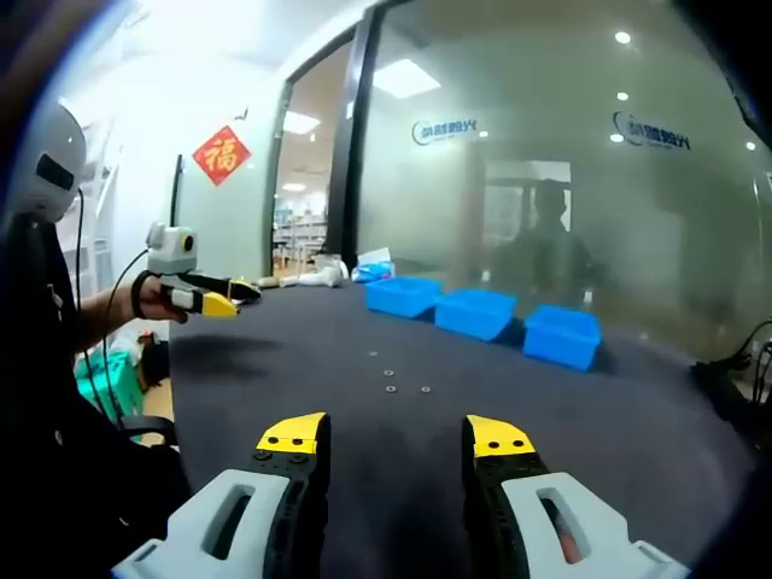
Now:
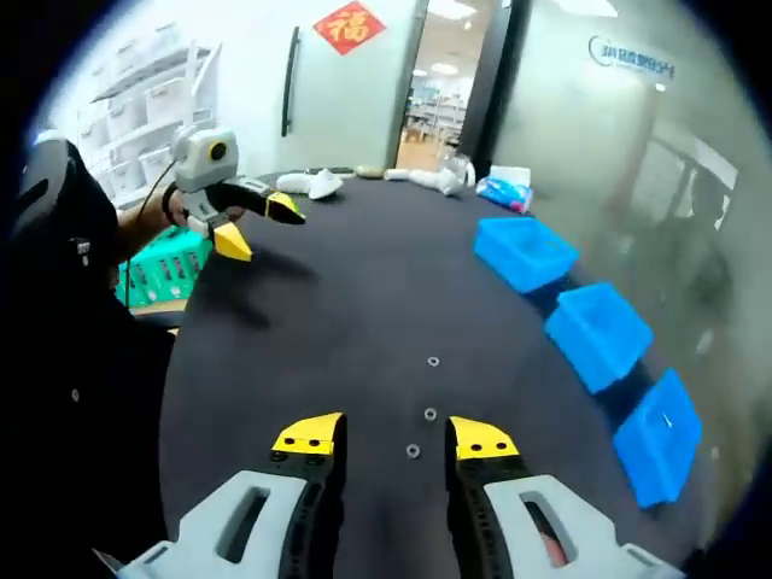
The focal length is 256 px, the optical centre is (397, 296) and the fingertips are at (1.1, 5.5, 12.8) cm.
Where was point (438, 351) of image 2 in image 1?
[384, 366]
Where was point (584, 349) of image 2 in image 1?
[467, 319]
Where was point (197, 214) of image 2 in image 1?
[180, 287]
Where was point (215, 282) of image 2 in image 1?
[189, 362]
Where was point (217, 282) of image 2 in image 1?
[191, 361]
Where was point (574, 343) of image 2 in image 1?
[459, 320]
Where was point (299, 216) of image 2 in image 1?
[256, 292]
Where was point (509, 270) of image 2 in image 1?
[396, 306]
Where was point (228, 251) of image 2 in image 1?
[217, 310]
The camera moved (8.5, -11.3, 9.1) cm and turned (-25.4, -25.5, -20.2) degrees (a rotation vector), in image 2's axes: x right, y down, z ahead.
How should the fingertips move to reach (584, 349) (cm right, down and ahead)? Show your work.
Match in image 1: (467, 319)
Lens distortion: too large to triangulate
Estimated depth: about 22.1 cm
Right of the camera: about 20.5 cm
Down from the camera: about 5.7 cm
Offset = (right, down, depth) - fingertips = (20.5, 5.7, 22.1) - (1.1, 5.5, 12.8) = (19.4, 0.2, 9.3) cm
Is that point where the fingertips would close? no
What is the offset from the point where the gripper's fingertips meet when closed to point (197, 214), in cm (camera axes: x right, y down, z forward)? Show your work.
Match in image 1: (180, 287)
Lens distortion: noticeable, but triangulation still works here
With the camera's turn undone = (180, 287) rotated by (25.4, 25.5, 20.2) degrees = (343, 126)
Shift in x = 343 - 197 = 146 px
Pixels from centre = 343 - 397 = -54 px
Depth = (focal length * move right - pixels from centre * move ahead) / shift = (256 * 8.5 - (-54) * 9.1) / 146 = (2176 - (-491.4)) / 146 = 2667.4 / 146 = 18.3 cm
Right of the camera: about -19.6 cm
Down from the camera: about -8.1 cm
Offset = (right, down, depth) - fingertips = (-19.6, -8.1, 18.3) - (1.1, 5.5, 12.8) = (-20.7, -13.6, 5.5) cm
Is that point where the fingertips would close? no
